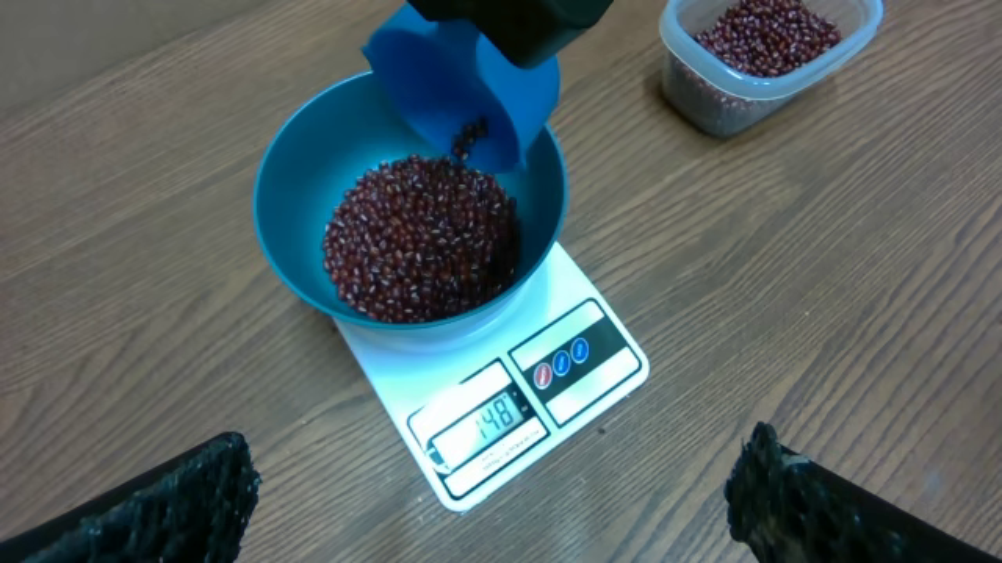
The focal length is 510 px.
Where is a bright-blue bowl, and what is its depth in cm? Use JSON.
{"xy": [346, 133], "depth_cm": 31.9}
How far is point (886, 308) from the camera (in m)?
0.354
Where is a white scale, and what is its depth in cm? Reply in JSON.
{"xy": [492, 383], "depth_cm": 31.0}
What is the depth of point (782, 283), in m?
0.361
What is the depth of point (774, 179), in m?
0.399
